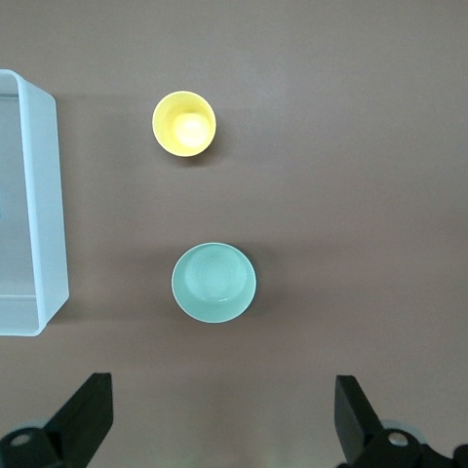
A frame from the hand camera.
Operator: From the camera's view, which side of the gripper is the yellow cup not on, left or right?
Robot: right
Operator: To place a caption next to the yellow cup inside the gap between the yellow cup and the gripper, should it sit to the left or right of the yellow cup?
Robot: right
